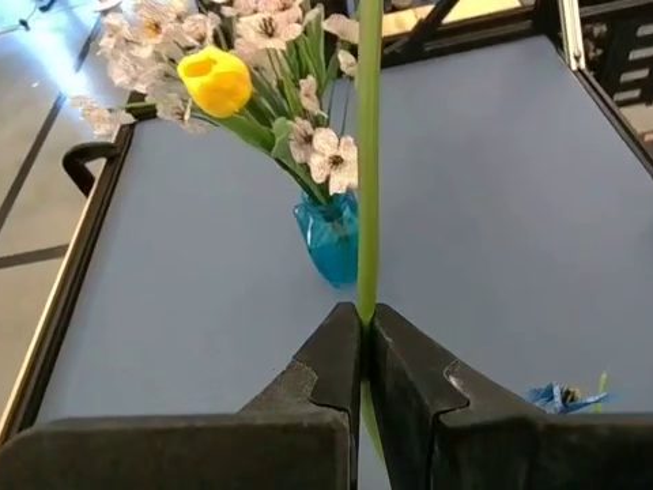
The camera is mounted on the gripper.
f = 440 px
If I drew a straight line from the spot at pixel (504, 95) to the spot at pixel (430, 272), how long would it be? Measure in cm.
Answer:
about 33 centimeters
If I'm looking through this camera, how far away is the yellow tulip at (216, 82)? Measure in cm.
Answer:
about 22 centimeters
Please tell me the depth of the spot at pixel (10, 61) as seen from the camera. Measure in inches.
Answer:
about 121 inches
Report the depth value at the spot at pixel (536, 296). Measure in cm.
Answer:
about 45 centimeters
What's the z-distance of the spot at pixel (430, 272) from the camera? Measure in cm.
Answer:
about 49 centimeters
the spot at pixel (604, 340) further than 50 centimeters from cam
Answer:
no
